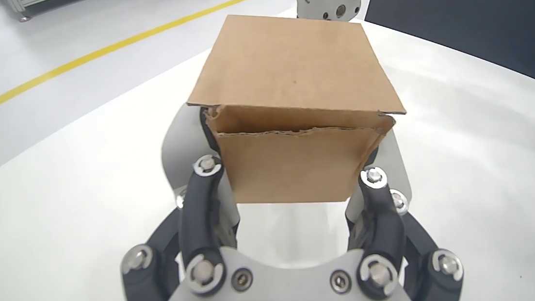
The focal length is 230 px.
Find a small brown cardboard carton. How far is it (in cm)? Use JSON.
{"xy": [299, 98], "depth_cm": 9.3}
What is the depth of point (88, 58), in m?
1.49
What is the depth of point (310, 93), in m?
0.10
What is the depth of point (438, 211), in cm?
22.9
